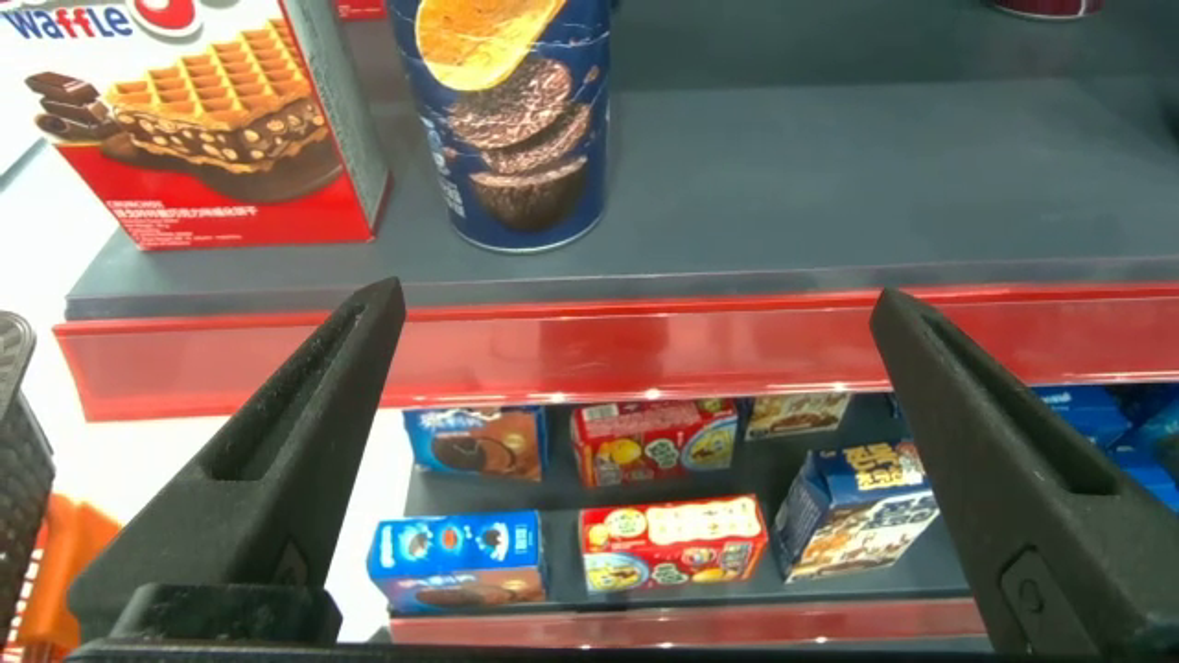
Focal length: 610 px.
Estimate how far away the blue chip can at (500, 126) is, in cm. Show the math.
Real span: about 6.3 cm
Opposite edges: (424, 126), (607, 126)
Apparent span = 607 - 424 = 183 px
Distance from the camera = focal length * real span / apparent span = 610 * 6.3 / 183 = 21.0 cm
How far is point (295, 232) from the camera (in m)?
0.240
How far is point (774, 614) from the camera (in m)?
0.516
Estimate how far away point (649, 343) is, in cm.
22.0
